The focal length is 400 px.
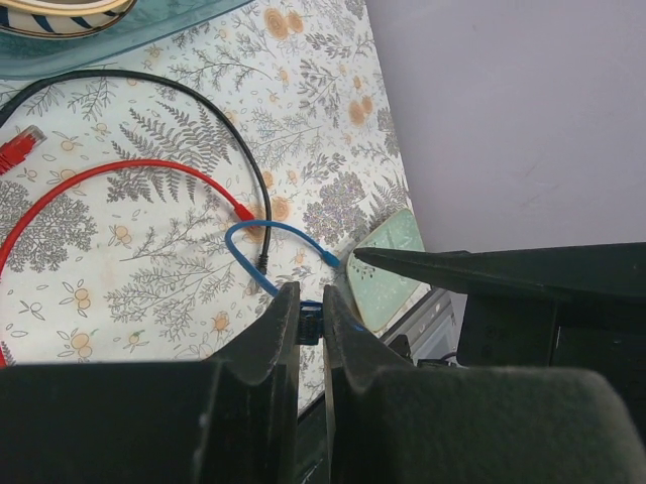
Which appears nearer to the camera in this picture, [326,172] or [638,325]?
[638,325]

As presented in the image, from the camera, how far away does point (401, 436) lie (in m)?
0.04

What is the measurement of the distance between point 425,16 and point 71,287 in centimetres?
66.7

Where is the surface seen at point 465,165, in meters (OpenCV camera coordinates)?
(0.267, -0.141, 0.698)

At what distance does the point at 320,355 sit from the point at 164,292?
23.4 centimetres

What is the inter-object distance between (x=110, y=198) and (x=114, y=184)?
0.01 meters

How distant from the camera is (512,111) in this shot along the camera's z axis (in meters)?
0.63

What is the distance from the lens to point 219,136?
42.6 centimetres

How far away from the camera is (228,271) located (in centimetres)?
42.1

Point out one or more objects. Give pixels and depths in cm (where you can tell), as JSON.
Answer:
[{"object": "black cable", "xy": [203, 101]}, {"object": "blue plug", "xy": [311, 321], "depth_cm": 13.3}, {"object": "red cable", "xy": [152, 162]}]

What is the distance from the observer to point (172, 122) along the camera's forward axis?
0.39 meters

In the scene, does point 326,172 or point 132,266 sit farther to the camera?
point 326,172

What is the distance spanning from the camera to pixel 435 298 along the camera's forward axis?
0.78m

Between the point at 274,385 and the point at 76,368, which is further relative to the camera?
the point at 274,385

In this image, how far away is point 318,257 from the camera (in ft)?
1.74

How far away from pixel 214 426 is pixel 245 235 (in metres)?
0.41

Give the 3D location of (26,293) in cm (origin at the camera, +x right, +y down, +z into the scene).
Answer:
(-21.2, 3.5, 28.7)

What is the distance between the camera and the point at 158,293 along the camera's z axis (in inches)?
14.26
